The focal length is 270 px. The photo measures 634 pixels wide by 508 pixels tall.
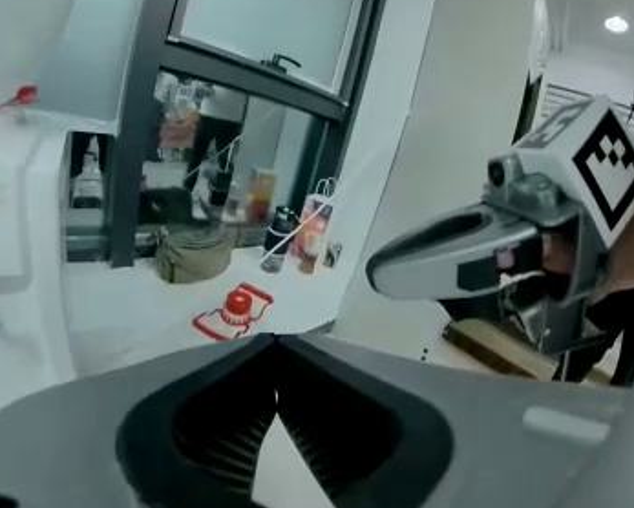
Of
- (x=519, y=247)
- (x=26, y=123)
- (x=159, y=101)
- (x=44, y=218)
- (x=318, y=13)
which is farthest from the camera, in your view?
(x=318, y=13)

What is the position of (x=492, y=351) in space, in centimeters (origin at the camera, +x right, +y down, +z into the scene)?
(102.7, 59.7, 152.1)

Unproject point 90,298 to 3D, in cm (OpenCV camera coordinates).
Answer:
(-60.6, 14.9, 61.2)

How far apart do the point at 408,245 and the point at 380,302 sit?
1.10 metres

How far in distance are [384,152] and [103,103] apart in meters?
1.09

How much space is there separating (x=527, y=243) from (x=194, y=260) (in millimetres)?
802

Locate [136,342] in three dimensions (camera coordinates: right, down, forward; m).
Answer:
(-0.474, 0.258, 0.649)

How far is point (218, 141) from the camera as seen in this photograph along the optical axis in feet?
3.45

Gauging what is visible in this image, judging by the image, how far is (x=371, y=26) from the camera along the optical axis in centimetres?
103.3

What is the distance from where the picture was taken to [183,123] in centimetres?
86.7

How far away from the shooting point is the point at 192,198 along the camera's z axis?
1.14 m

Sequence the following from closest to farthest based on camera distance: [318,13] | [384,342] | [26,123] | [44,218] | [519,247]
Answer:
1. [519,247]
2. [44,218]
3. [26,123]
4. [318,13]
5. [384,342]

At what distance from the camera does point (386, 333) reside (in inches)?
49.75

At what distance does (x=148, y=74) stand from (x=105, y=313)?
25.95 inches

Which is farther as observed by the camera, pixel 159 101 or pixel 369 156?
pixel 369 156

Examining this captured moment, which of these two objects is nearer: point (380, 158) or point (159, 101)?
point (159, 101)

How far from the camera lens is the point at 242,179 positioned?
51.91 inches

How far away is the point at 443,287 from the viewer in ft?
0.52

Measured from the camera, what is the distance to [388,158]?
1.15m

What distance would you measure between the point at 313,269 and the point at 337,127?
2.300ft

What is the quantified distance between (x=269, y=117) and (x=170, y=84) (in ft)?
1.77

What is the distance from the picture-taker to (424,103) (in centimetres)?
100.5

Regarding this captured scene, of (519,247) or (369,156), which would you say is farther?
(369,156)
